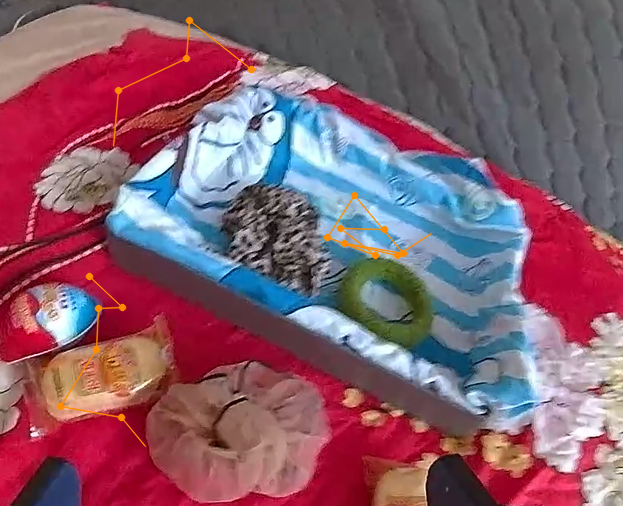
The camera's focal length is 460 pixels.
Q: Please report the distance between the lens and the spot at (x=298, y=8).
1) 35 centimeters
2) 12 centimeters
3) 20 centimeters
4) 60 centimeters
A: 4
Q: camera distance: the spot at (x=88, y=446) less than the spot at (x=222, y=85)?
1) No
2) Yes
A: 2
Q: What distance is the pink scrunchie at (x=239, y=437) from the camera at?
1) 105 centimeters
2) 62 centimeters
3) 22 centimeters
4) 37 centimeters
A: 3
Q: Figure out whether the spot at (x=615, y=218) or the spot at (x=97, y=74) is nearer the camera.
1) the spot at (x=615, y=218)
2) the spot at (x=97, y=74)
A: 2
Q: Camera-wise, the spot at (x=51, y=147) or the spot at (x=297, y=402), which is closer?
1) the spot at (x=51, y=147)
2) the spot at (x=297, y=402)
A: 2
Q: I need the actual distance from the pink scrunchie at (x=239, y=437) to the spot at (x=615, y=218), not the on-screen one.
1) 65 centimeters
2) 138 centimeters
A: 1
